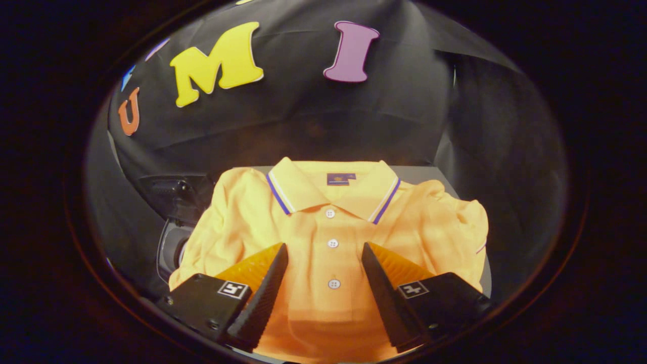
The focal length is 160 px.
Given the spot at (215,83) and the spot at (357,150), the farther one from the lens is the spot at (357,150).
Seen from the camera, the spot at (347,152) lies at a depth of 659 millimeters.
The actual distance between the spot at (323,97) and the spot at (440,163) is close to 490 millimeters.
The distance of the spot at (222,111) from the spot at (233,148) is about 191 millimeters.
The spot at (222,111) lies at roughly 424 millimeters from the camera.
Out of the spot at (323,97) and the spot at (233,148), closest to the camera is the spot at (323,97).
